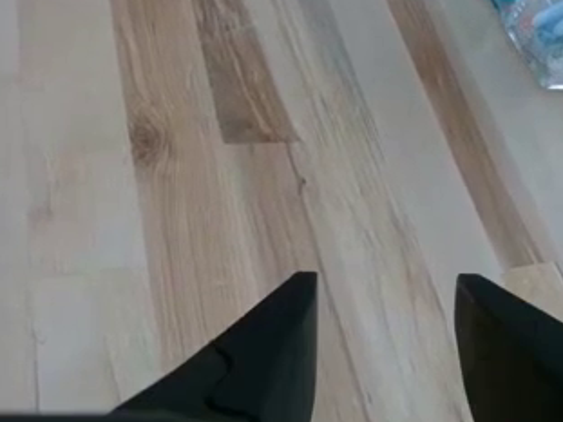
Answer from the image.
Q: Can you tell how far the spot at 357,107 is from the camera in inches? Format: JSON
A: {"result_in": 12.9}
Q: How far does the camera sit from the spot at 80,189 in inches? Format: JSON
A: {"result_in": 10.1}
Q: Depth estimate for the spot at 124,341, please. Measure in inches. Format: JSON
A: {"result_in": 9.1}
Q: Which sits closer to the camera, the spot at 252,401 or the spot at 51,397, in this frame? Format: JSON
A: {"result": "spot at 252,401"}
